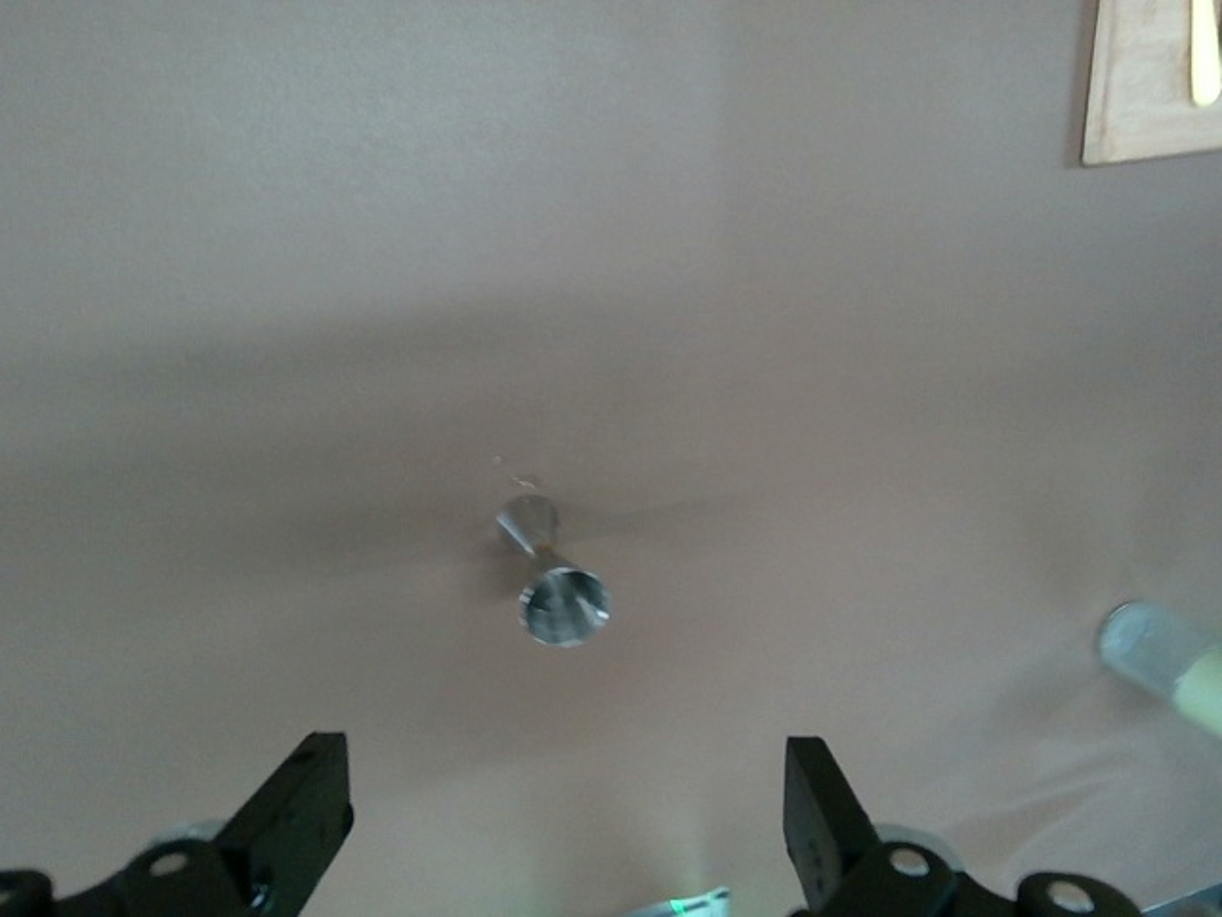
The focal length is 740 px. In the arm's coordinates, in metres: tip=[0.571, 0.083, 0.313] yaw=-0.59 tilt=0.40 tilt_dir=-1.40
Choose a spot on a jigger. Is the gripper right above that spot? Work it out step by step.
Jigger: at (558, 583)
Going straight down, the gripper lands at: (452, 386)
Offset right in the picture ≈ 0.041 m
Offset up in the picture ≈ -0.092 m
Picture right, in the arm's axes = (cos(yaw), sin(yaw)) = (cos(-0.59), sin(-0.59)) = (0.831, -0.556)
Picture up, in the arm's axes = (-sin(yaw), cos(yaw)) = (0.556, 0.831)
Move = offset right × picture right + offset up × picture up = 0.041 × (0.831, -0.556) + (-0.092) × (0.556, 0.831) = (-0.017, -0.099) m
New position = tip + move = (0.571, 0.083) + (-0.017, -0.099) = (0.554, -0.016) m
Length of the move = √((-0.017)² + (-0.099)²) = 0.100 m
Lined up (within 0.02 m)? 0.100 ≥ 0.02, so no
